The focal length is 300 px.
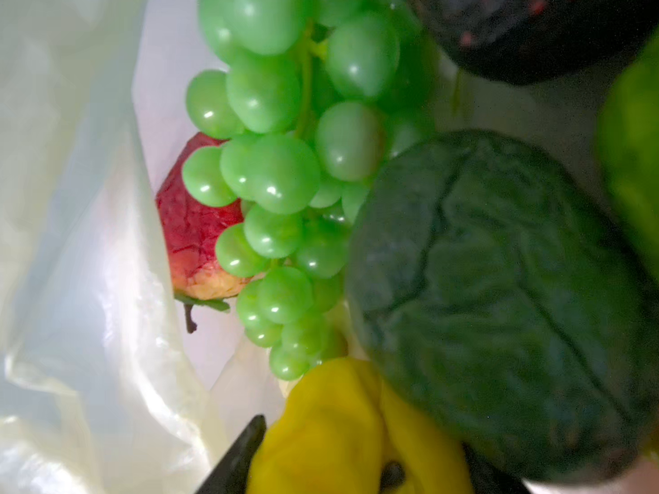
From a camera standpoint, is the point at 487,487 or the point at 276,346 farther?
the point at 276,346

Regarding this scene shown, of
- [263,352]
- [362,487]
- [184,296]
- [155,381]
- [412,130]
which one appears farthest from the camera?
[263,352]

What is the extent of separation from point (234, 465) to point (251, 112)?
0.080 meters

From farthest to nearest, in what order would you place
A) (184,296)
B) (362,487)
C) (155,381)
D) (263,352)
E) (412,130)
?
(263,352) > (184,296) > (155,381) > (412,130) > (362,487)

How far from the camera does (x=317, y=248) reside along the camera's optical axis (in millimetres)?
101

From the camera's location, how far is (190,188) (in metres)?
0.098

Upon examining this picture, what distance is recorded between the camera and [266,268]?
10.8 centimetres

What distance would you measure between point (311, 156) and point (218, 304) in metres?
0.091

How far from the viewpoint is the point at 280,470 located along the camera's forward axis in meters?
0.064

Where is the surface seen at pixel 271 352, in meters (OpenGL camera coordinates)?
(-0.022, -0.038, -0.119)

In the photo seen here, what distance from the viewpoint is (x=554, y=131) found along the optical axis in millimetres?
73

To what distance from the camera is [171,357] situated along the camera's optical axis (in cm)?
10.9

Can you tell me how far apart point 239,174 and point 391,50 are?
4.8 cm

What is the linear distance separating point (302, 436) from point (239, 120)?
3.10 inches

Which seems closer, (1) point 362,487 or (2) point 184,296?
(1) point 362,487

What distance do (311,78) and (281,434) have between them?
8.4 centimetres

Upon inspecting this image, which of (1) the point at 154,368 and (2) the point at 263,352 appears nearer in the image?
(1) the point at 154,368

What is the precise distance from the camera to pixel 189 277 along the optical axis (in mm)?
124

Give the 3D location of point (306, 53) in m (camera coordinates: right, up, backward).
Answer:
(-0.006, 0.046, -0.079)

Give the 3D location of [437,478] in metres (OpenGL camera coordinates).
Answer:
(0.024, -0.048, -0.063)

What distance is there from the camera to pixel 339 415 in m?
0.070

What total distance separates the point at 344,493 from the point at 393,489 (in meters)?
0.012

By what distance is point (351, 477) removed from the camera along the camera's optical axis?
0.062m
